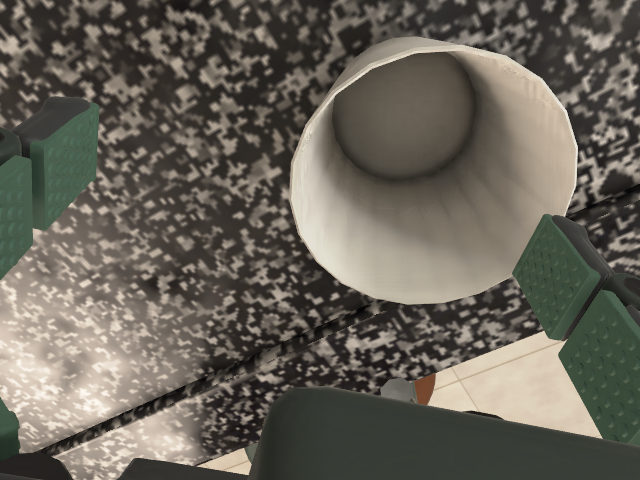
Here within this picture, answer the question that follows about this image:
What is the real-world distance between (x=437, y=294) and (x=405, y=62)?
11.3 centimetres

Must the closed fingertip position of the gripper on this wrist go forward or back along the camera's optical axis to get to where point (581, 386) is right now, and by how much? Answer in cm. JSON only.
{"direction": "back", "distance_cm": 3.3}

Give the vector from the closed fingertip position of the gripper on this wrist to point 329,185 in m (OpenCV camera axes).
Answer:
(0.003, -0.011, 0.083)

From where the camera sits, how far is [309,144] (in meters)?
0.221

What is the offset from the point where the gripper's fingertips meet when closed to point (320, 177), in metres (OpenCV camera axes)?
(-0.001, -0.014, 0.075)

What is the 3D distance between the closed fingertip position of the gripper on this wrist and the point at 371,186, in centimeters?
11.8

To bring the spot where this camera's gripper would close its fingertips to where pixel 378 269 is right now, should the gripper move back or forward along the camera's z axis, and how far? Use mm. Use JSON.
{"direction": "forward", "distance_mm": 69}

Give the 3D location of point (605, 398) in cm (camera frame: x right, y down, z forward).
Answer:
(6.8, 3.8, 12.9)

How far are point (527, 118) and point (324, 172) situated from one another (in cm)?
9.0

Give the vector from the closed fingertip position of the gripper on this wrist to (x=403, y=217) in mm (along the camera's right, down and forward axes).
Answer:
(40, 3, 100)

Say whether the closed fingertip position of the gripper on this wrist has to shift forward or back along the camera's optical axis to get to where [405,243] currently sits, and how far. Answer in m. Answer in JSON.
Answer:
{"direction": "forward", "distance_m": 0.085}

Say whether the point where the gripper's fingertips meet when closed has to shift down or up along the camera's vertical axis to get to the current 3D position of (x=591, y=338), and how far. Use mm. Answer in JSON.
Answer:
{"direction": "down", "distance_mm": 39}

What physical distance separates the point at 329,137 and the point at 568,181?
0.114m

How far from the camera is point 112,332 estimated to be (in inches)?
14.17

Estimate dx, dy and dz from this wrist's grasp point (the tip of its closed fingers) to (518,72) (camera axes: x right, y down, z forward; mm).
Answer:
(66, -42, 12)

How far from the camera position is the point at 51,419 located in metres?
0.405

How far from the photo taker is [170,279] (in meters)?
0.337

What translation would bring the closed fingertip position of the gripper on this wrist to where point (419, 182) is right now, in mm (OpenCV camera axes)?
(52, -17, 119)

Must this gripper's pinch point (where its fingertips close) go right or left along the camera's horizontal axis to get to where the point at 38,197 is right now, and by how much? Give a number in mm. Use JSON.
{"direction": "left", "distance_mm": 70}

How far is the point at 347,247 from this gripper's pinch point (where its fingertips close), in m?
0.072
